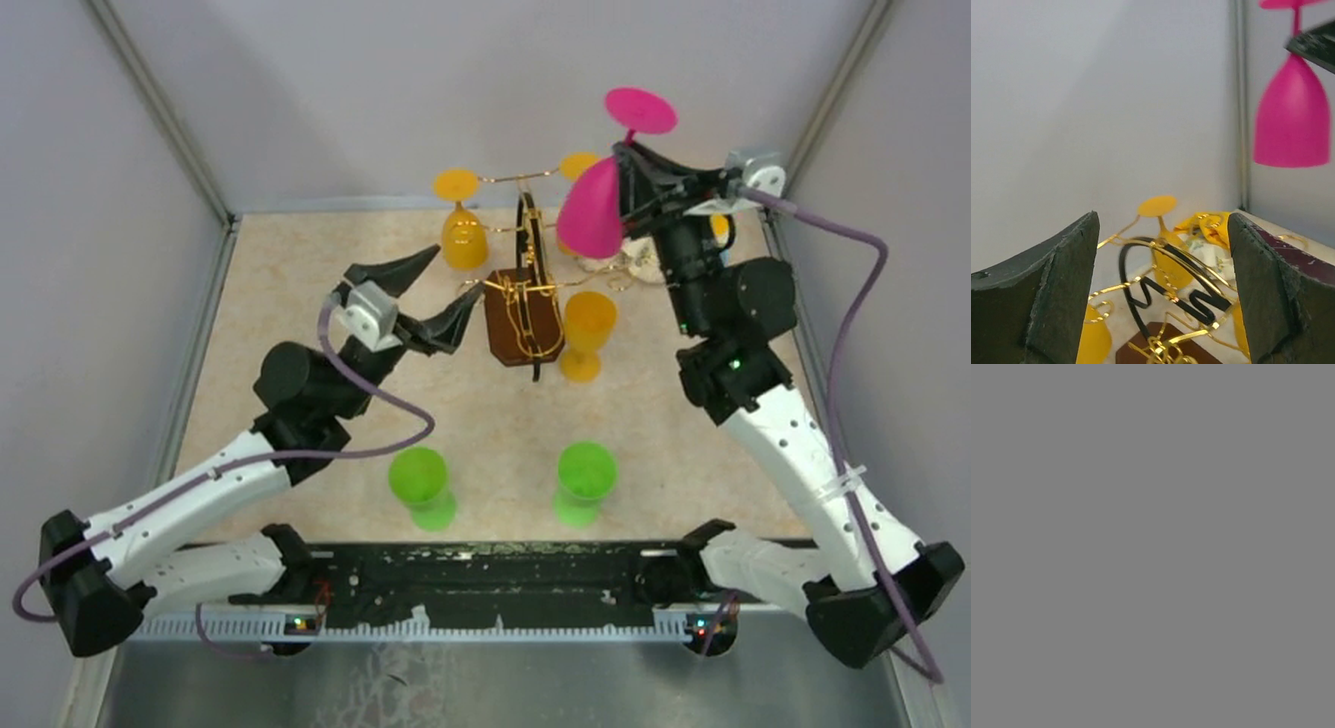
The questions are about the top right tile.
Operator: What's the z-distance of the point at [1262, 71] from the camera?
Robot: 787 millimeters
Operator: Depth comparison between the point at [1026, 194] and the point at [996, 314]: which is farther?
Robot: the point at [1026, 194]
Operator: Give me the depth of the point at [995, 155].
Robot: 546 millimeters
Operator: Determine whether the point at [1129, 167] or the point at [1029, 139] is closer to the camera.
Robot: the point at [1029, 139]
Operator: Estimate how far from the lens the point at [1049, 30] is.
Robot: 537 millimeters
Operator: Please give distance of the point at [1262, 71] from the point at [1049, 30].
Robot: 543 millimeters
